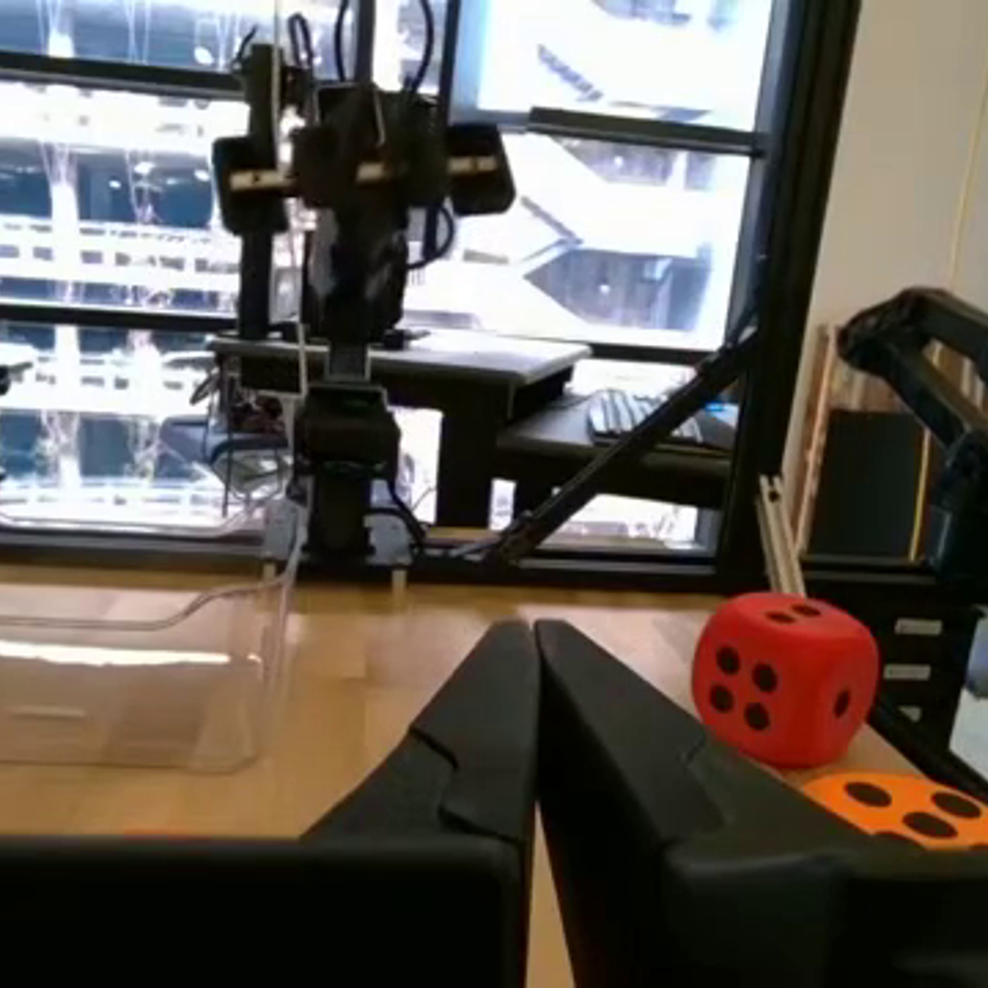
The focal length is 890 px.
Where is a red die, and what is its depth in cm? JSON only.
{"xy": [783, 676], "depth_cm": 50.0}
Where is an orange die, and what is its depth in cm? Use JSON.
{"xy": [898, 805], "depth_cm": 33.6}
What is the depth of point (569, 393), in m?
1.698
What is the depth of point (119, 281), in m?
3.105
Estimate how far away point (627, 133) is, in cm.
317.2
